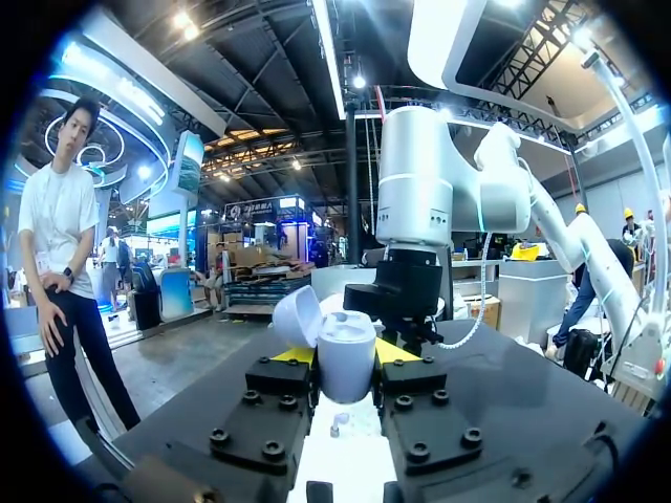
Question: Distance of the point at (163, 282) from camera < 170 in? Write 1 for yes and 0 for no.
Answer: 1

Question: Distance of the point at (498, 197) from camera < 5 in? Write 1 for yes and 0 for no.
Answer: 0

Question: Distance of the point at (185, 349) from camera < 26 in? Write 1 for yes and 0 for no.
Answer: 0

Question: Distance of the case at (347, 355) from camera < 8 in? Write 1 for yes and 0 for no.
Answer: 1

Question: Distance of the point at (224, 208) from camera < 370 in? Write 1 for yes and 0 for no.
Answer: 1

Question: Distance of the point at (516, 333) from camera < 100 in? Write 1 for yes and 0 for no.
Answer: 1

